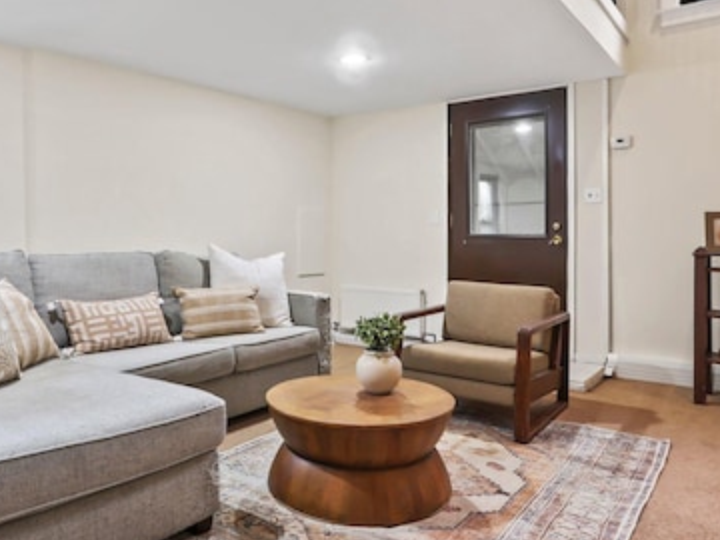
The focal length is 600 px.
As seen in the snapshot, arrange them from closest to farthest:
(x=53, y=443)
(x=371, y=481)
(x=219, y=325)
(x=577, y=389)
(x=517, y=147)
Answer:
(x=53, y=443), (x=371, y=481), (x=219, y=325), (x=577, y=389), (x=517, y=147)

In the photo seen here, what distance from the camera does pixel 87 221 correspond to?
11.9ft

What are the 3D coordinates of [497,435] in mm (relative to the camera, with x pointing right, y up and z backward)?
(671, -825, -3162)

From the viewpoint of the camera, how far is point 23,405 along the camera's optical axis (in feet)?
6.05

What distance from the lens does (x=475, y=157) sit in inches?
198

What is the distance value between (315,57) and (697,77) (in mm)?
2494

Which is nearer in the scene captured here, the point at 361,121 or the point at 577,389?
the point at 577,389

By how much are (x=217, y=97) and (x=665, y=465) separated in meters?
3.68

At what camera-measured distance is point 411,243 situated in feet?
17.6

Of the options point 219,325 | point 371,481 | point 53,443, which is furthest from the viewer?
point 219,325

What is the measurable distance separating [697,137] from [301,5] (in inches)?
112

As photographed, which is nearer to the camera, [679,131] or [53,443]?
[53,443]

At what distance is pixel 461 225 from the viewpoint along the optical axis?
200 inches

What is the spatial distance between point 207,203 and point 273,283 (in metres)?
1.03

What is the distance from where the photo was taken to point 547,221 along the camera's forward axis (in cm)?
473

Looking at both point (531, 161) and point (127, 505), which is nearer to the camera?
point (127, 505)

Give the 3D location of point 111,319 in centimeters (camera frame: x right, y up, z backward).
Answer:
(-130, -25, -300)

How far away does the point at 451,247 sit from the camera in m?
5.15

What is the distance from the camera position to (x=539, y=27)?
3.24m

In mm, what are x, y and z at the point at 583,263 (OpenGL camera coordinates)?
(1597, 61, -4597)

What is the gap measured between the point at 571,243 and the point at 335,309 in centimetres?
221

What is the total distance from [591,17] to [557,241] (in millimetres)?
1740

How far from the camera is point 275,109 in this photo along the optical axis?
16.7ft
